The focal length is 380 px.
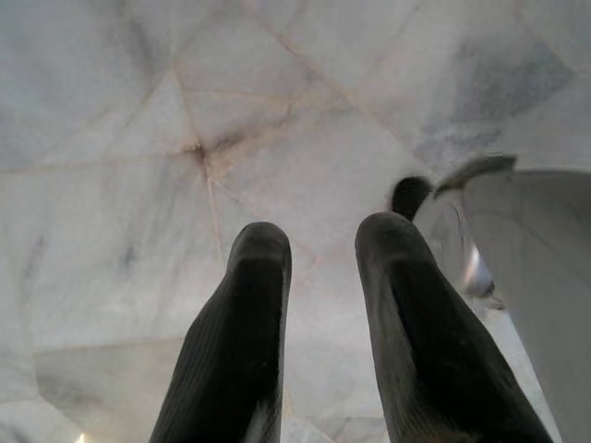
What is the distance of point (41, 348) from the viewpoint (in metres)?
0.691

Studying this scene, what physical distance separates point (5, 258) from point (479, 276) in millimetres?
783

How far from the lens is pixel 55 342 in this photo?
0.687 meters

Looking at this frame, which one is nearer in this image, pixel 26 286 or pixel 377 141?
pixel 377 141

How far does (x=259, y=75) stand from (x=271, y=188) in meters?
0.186

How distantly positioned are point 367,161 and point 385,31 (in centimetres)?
20.5

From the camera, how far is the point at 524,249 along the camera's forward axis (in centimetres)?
17.3

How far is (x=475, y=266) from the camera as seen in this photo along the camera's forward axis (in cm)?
25.4

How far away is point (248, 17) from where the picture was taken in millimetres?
595

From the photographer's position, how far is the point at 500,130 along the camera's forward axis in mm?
587

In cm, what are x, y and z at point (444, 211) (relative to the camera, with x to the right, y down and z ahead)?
(11.5, -0.6, 28.8)

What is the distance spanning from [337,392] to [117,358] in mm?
406

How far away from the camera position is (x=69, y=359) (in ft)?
2.259

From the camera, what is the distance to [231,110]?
24.03 inches

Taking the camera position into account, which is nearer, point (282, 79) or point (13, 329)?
point (282, 79)

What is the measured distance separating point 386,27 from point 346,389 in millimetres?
610

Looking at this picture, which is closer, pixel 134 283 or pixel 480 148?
pixel 480 148

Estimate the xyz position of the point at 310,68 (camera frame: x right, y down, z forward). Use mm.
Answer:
(22, -244, 597)

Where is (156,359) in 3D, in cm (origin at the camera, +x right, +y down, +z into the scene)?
(-25.6, 25.5, 67.2)

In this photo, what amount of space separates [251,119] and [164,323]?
391mm

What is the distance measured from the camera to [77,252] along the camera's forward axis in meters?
0.661
